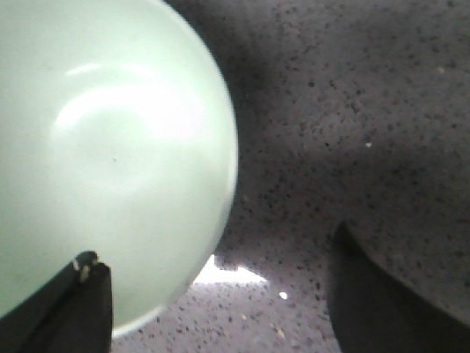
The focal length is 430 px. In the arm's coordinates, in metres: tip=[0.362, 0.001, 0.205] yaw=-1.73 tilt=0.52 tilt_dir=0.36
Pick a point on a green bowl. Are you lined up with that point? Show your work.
Green bowl: pixel (73, 149)
Going straight down, the gripper lands at: (262, 245)
Error right in the image: about -0.092 m
Error up in the image: about 0.048 m
Image right, in the arm's axes = (cos(yaw), sin(yaw)) = (cos(-1.73), sin(-1.73)) = (-0.159, -0.987)
Image up, in the arm's axes = (-sin(yaw), cos(yaw)) = (0.987, -0.159)
Move = error right * image right + error up * image up = -0.092 * (-0.159, -0.987) + 0.048 * (0.987, -0.159) = (0.062, 0.083) m
Target = tip + move = (0.362, 0.001) + (0.062, 0.083) = (0.424, 0.084) m
Length of the move = sqrt(0.062^2 + 0.083^2) = 0.104 m
Lined up (within 0.02 m)? 0.104 >= 0.02, so no
